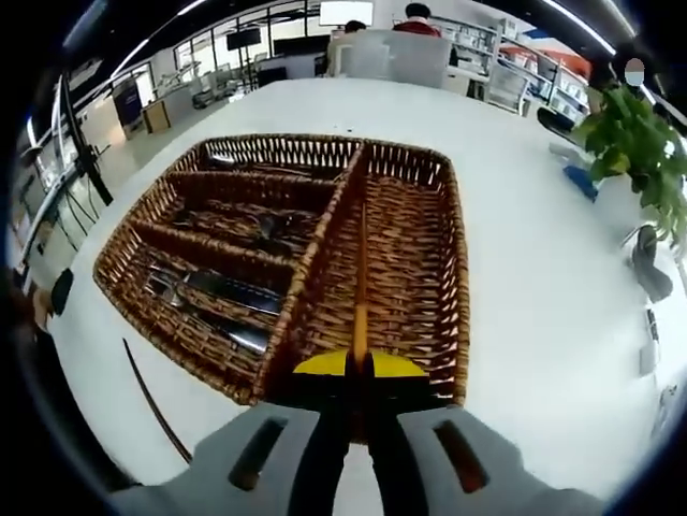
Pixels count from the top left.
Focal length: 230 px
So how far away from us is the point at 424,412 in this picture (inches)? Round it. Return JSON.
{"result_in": 2}
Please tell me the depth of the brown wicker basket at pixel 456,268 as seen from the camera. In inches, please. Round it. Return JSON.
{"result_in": 5}
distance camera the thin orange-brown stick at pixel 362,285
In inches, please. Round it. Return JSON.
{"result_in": 6}
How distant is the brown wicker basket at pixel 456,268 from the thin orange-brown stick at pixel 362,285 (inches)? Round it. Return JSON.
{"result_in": 3}
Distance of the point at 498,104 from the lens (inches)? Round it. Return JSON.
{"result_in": 69}
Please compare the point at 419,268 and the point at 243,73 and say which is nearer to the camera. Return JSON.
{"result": "point at 419,268"}
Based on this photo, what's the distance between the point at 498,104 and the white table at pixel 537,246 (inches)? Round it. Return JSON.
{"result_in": 103}
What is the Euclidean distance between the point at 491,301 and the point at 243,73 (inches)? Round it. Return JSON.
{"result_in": 209}
